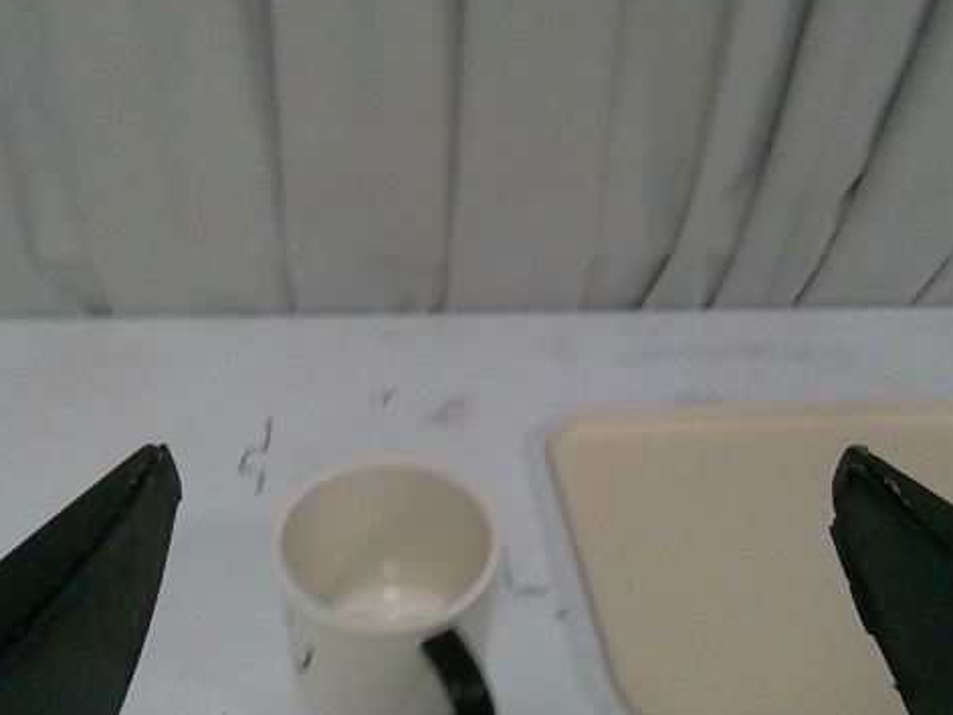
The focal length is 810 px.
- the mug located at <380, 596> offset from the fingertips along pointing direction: 19.1 centimeters
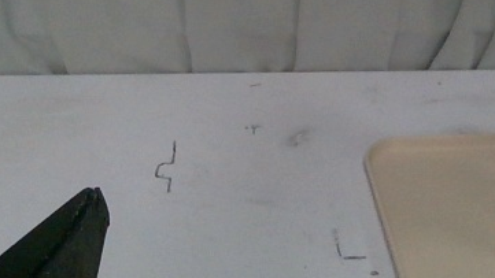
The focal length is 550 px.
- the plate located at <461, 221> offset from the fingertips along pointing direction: 24.2 centimeters
